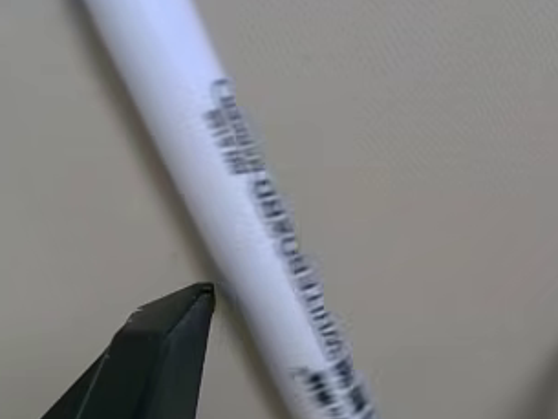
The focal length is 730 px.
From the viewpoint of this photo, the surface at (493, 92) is 14.1 centimetres away.
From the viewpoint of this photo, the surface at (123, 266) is 14.1 centimetres away.
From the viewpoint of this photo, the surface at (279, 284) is 13.4 centimetres away.
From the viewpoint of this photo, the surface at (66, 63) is 13.4 centimetres away.
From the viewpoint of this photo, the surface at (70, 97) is 13.5 centimetres away.
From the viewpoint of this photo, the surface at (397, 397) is 15.1 centimetres away.
